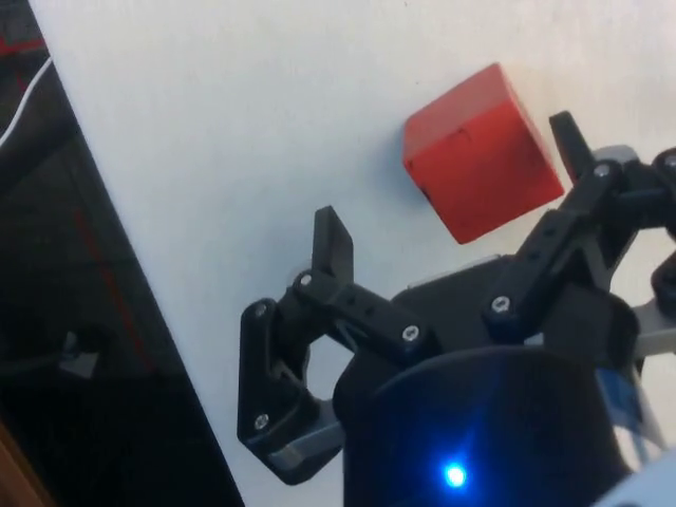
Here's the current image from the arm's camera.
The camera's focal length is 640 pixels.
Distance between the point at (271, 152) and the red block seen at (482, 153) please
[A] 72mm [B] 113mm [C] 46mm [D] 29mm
B
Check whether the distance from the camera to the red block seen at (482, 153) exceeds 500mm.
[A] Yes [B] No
B
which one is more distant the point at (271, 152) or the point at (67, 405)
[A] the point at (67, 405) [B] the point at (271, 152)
A
